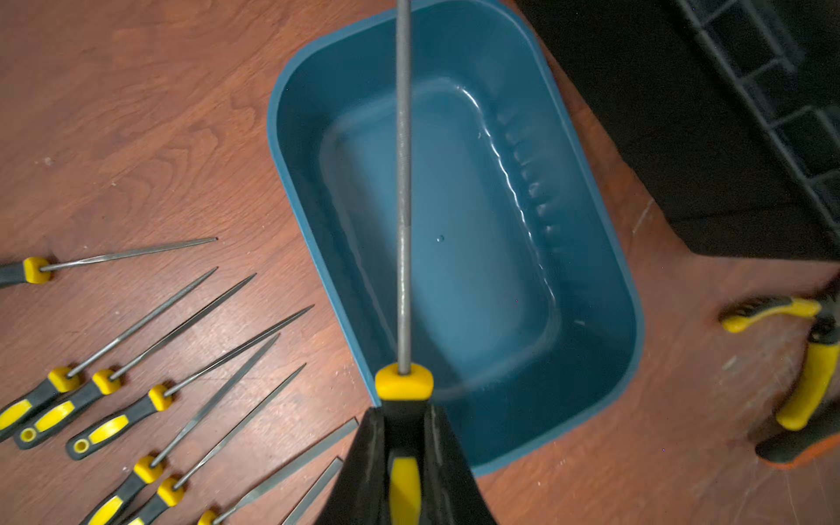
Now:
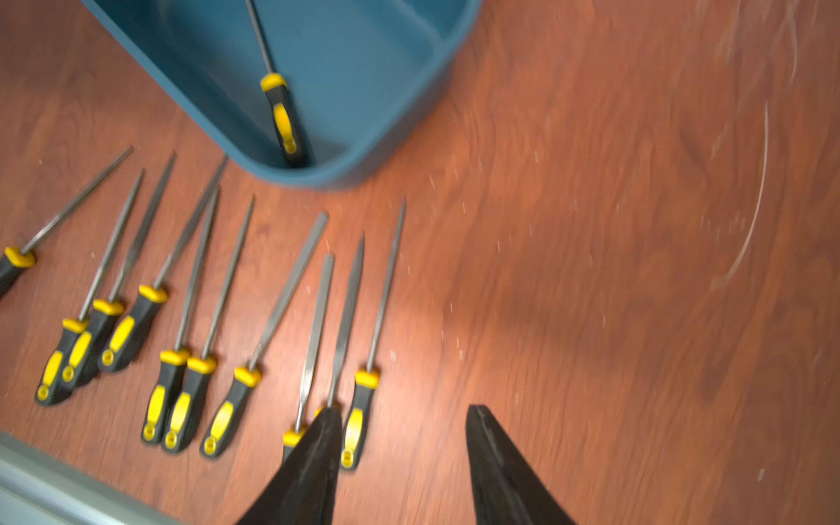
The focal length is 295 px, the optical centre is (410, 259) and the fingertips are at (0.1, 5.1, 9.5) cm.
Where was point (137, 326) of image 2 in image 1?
[127, 426]
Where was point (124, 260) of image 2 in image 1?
[149, 345]
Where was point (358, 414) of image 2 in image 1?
out of view
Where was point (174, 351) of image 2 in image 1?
[151, 462]
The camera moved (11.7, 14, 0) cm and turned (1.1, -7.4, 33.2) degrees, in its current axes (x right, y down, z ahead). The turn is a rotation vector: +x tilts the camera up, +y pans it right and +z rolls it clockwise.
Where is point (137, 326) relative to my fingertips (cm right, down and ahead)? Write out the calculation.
Match in image 1: (127, 426)
Lens distortion: small
Corrected for the turn = (127, 426) rotated by (-1.1, 7.4, -33.2) degrees = (311, 529)
Parallax in y = 529 − 326 = 203 px
Pixels from centre = 529 − 259 = 270 px
Depth = (focal length × move down − pixels from centre × move ahead) ÷ parallax = (295 × 14 − 270 × 0) ÷ 203 = (4130 − 0) ÷ 203 = 4130 ÷ 203 = 20.3 cm
Right of the camera ≈ -18.9 cm
Down from the camera ≈ 4.3 cm
From the fingertips = (right, down, depth) − fingertips = (-18.9, 4.3, 20.3) − (0.1, 5.1, 9.5) = (-19.0, -0.8, 10.8) cm
If I closed now, would that point be between the fingertips? no
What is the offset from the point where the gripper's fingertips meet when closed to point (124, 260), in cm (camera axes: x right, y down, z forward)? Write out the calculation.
Match in image 1: (149, 345)
Lens distortion: small
Corrected for the turn = (149, 345) rotated by (-1.1, 7.4, -33.2) degrees = (288, 453)
Parallax in y = 453 − 260 = 193 px
Pixels from centre = 453 − 259 = 194 px
Depth = (focal length × move down − pixels from centre × move ahead) ÷ parallax = (295 × 14 − 194 × 0) ÷ 193 = (4130 − 0) ÷ 193 = 4130 ÷ 193 = 21.4 cm
Right of the camera ≈ -20.9 cm
Down from the camera ≈ 0.0 cm
From the fingertips = (right, down, depth) − fingertips = (-20.9, 0.0, 21.4) − (0.1, 5.1, 9.5) = (-21.0, -5.1, 11.9) cm
If I closed now, would that point be between the fingertips? no
